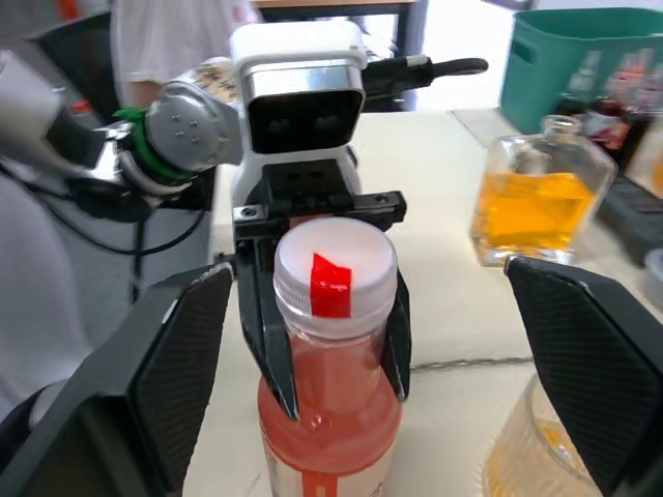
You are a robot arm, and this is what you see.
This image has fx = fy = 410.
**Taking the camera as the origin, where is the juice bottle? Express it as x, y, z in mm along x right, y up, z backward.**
(1, -5, -105)

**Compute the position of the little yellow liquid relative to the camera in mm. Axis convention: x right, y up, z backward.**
(178, 27, -367)

